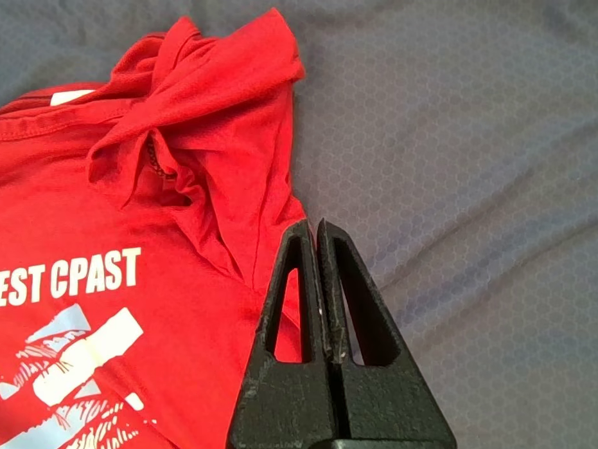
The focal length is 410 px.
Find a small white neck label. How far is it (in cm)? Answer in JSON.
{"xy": [70, 96], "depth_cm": 28.5}
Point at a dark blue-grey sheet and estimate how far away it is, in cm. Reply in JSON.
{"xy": [510, 193], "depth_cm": 24.4}
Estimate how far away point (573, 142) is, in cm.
24.3
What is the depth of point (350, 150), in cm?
26.5
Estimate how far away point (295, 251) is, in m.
0.115
